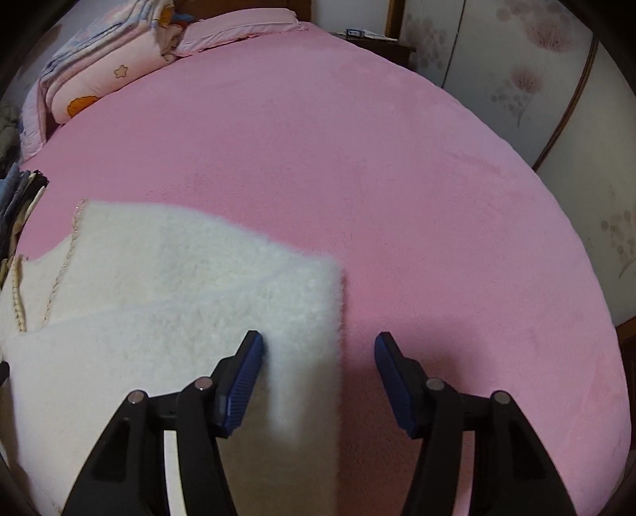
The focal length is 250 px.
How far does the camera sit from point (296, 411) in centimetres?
9.7

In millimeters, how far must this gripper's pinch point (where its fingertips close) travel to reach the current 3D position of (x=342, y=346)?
19

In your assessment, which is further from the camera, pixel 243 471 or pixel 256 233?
pixel 256 233

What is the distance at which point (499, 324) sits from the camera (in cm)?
11.7

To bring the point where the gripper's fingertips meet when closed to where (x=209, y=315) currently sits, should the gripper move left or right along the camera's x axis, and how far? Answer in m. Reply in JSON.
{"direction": "left", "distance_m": 0.057}

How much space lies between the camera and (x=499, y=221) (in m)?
0.159

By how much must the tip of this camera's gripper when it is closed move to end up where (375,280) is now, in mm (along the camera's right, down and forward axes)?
(30, -32, 2)

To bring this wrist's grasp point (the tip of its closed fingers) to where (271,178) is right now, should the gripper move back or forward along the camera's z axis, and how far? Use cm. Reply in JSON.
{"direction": "forward", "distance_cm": 4.7}

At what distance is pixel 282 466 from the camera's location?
0.084m

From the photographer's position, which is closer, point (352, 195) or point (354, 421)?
point (354, 421)

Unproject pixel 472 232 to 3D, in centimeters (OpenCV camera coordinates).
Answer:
(11.3, -3.0, 15.1)

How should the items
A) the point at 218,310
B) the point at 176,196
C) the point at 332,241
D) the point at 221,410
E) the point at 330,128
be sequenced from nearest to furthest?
the point at 221,410
the point at 218,310
the point at 332,241
the point at 176,196
the point at 330,128

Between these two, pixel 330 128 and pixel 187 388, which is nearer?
pixel 187 388

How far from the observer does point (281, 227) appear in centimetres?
15.2

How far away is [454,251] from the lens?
0.467ft

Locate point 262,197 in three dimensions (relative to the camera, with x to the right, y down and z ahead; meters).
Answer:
(-0.041, -0.055, 0.166)

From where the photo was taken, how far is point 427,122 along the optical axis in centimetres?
23.5

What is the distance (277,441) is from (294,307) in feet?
0.220

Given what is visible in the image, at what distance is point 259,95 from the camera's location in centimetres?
27.1

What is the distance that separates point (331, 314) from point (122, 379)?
12.5cm

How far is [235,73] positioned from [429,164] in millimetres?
439

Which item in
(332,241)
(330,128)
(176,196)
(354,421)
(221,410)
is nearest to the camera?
(221,410)

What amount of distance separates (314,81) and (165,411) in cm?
42.7

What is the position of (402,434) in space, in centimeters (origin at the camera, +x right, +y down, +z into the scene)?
(4.0, 7.7, 9.2)

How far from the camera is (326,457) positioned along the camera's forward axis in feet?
0.285

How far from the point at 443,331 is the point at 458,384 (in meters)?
0.030

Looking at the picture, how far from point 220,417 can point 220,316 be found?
6.0cm
